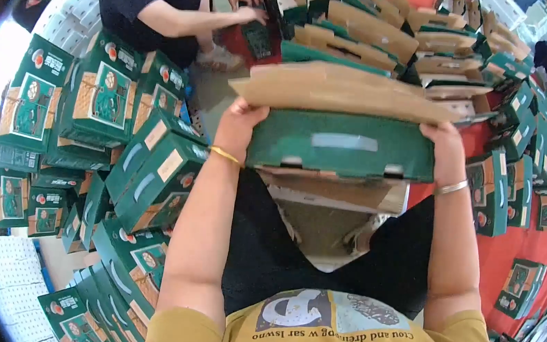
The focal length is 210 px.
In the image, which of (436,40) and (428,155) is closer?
(428,155)

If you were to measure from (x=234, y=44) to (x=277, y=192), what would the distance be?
0.683m

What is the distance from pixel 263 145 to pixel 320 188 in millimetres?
226

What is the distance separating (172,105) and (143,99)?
0.160 meters

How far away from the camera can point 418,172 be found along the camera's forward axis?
285 mm

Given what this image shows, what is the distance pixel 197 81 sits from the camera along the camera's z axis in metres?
0.857

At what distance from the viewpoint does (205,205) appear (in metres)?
0.285

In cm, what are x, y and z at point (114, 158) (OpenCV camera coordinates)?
(-51.0, -4.1, 53.9)

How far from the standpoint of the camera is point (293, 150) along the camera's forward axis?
327mm

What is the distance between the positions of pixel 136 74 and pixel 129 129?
191mm

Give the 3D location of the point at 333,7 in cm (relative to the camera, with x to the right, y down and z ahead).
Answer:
(18.4, -55.2, 53.6)

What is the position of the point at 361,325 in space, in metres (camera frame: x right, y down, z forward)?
(0.099, 0.183, 0.185)

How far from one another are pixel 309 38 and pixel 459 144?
1.699 ft

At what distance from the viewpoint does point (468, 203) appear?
0.213m

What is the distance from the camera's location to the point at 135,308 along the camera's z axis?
0.401 meters

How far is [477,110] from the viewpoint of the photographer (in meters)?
0.489

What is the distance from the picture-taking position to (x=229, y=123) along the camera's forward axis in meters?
0.318

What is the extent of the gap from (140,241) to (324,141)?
1.967 ft

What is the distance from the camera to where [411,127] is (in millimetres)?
299
